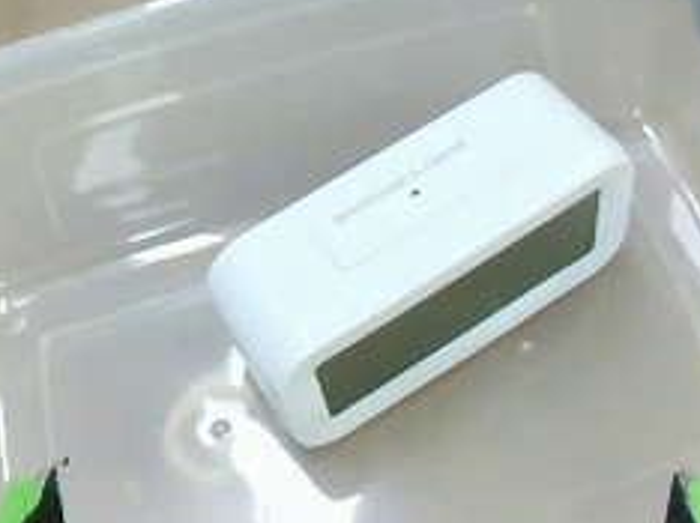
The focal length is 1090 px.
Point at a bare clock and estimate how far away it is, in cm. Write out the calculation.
Pixel: (426, 249)
Endpoints: (245, 363), (617, 140)
Size in the image = √((617 - 245)² + (363 - 140)²) = 434 px
Real size ≈ 13.4 cm
Distance from the camera = focal length · real size / size in the image = 1090 · 13.4 / 434 = 33.7 cm
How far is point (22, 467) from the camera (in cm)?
37.3
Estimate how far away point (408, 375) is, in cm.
34.9
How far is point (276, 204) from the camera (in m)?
0.42
